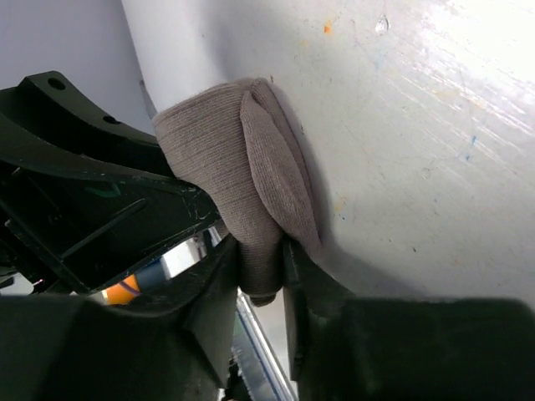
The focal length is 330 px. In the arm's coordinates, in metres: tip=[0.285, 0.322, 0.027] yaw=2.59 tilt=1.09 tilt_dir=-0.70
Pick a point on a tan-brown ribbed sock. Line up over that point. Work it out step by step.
Tan-brown ribbed sock: pixel (227, 141)
Going straight down, the gripper lands at: (298, 225)
Offset right in the picture ≈ -0.015 m
Offset up in the picture ≈ 0.045 m
Picture right, in the arm's axes = (cos(yaw), sin(yaw)) = (cos(2.59), sin(2.59)) = (-0.852, 0.524)
Picture up, in the arm's axes = (-sin(yaw), cos(yaw)) = (-0.524, -0.852)
Move = offset right * picture right + offset up * picture up = -0.015 * (-0.852, 0.524) + 0.045 * (-0.524, -0.852) = (-0.011, -0.046) m
New position = tip + move = (0.285, 0.322) + (-0.011, -0.046) = (0.274, 0.276) m
Distance to move = sqrt((-0.011)^2 + (-0.046)^2) = 0.047 m
Already lined up (within 0.02 m)? 0.047 >= 0.02, so no
